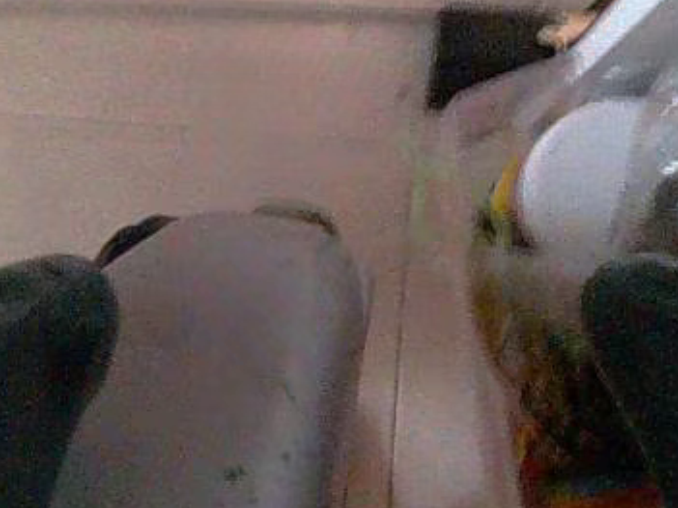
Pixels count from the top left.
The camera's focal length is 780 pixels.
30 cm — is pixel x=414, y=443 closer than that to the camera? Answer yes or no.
No.
